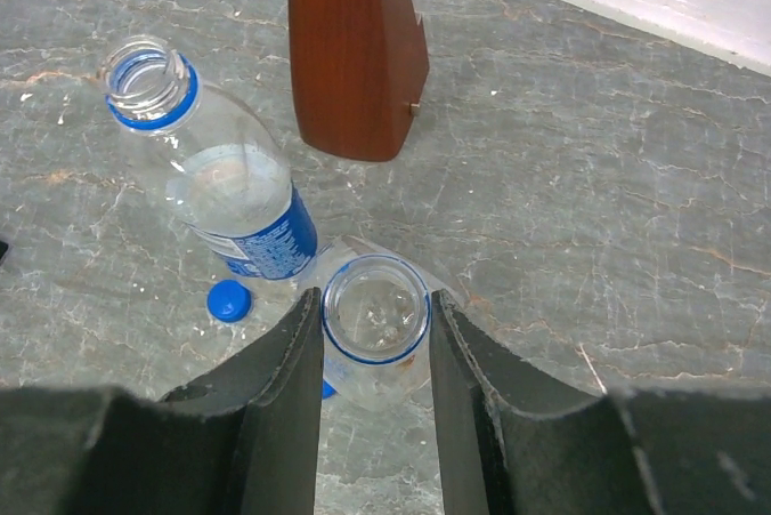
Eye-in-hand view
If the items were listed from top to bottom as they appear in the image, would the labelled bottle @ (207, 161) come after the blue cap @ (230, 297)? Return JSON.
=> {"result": "no"}
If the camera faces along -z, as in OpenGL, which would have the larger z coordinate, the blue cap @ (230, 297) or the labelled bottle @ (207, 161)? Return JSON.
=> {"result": "the labelled bottle"}
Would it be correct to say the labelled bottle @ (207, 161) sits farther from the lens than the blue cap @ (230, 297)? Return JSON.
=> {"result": "no"}
